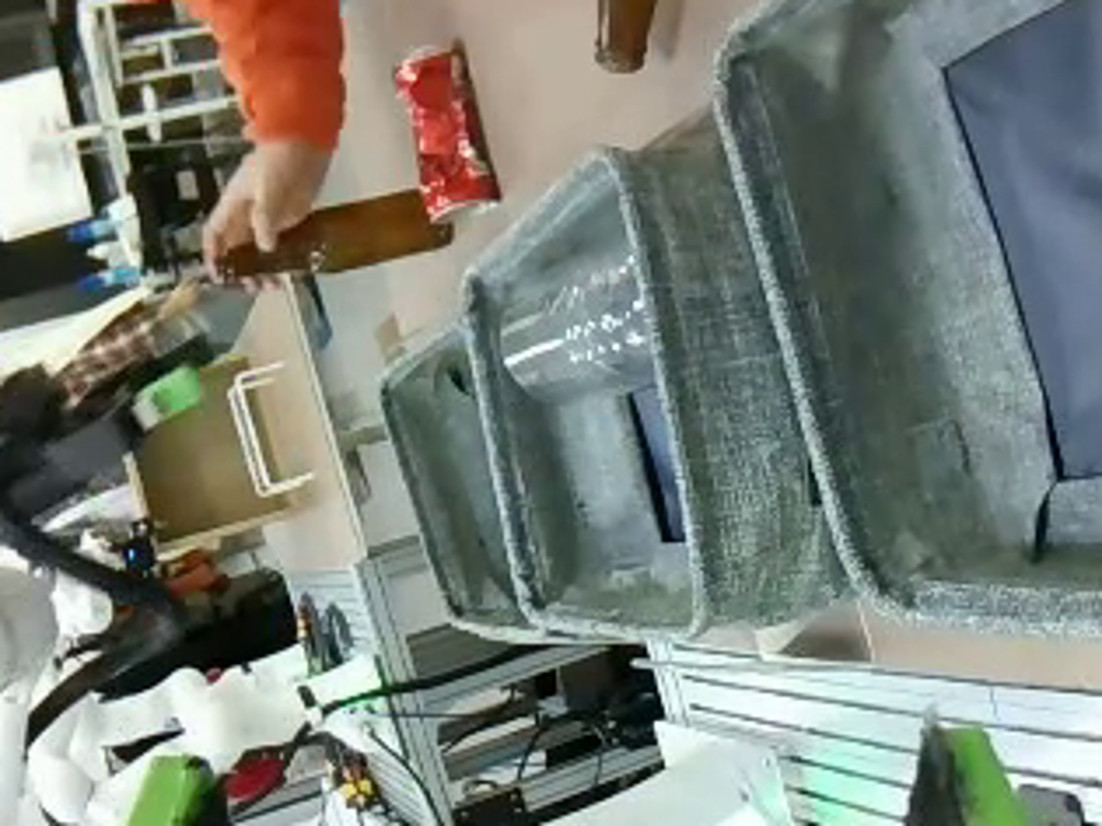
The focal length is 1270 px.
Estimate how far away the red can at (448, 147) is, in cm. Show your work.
Physical size ≈ 12.5 cm
Edges: (423, 49), (465, 211)
Size in the image = √((465 - 423)² + (211 - 49)²) = 167 px
Distance = focal length × physical size / size in the image = 1270 × 12.5 / 167 = 95.1 cm
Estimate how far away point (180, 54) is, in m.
5.050
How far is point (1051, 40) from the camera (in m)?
0.391
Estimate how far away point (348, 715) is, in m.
2.472
